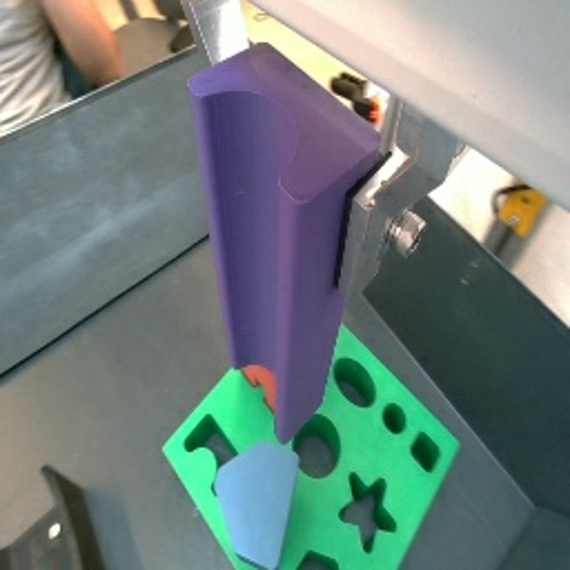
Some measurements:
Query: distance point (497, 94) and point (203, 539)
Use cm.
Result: 41.4 centimetres
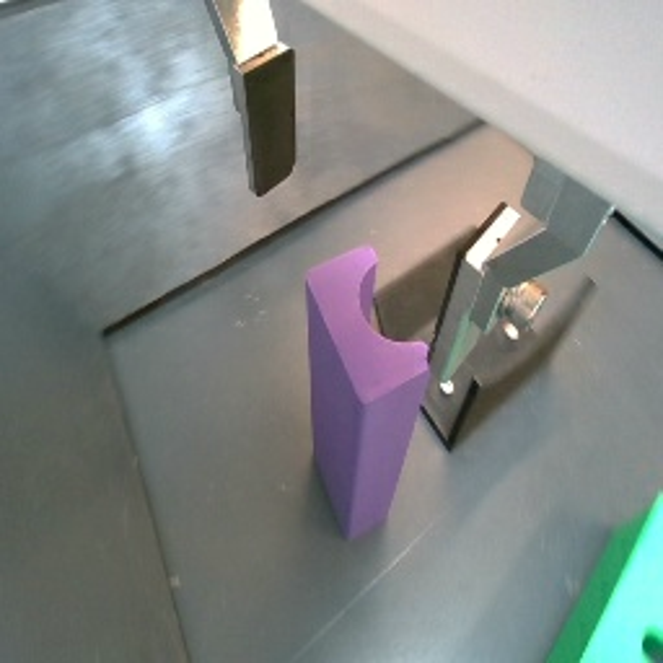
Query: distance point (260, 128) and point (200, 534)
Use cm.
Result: 21.9 centimetres
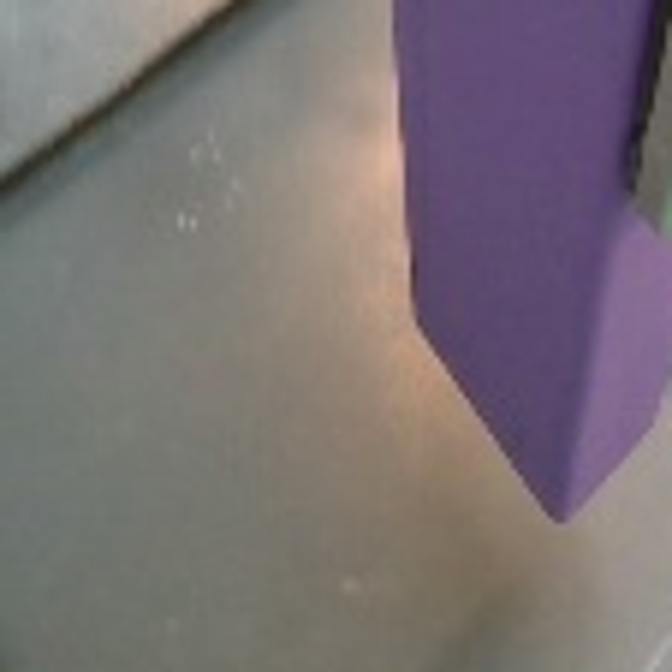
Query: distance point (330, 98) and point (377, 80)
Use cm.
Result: 2.0 centimetres
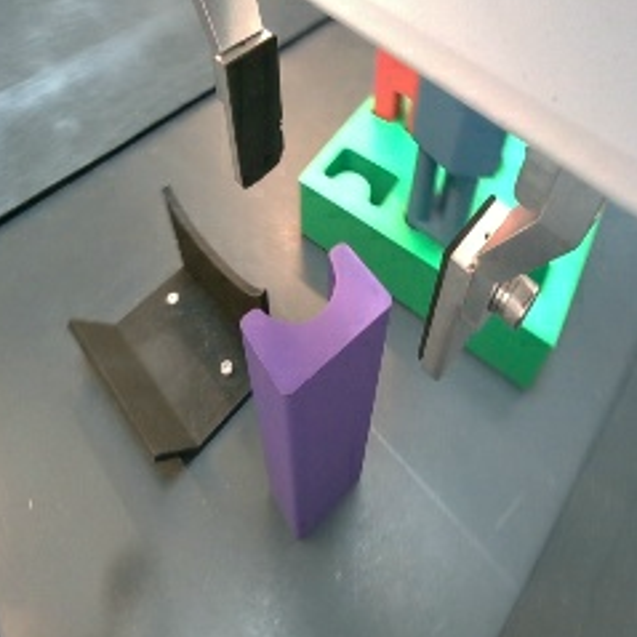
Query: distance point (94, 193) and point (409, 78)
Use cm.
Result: 33.1 centimetres
